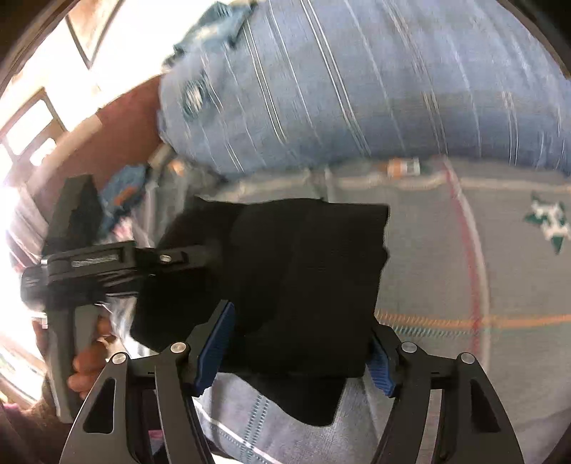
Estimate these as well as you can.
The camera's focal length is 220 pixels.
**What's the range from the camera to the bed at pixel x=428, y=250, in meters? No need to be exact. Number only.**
0.18

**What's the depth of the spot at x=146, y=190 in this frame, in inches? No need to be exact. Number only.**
19

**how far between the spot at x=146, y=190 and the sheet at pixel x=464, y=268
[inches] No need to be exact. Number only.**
26

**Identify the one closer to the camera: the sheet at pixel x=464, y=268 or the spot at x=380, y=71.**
sheet at pixel x=464, y=268

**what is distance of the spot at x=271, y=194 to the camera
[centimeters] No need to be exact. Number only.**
39

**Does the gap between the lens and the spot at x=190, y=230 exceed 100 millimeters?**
Yes

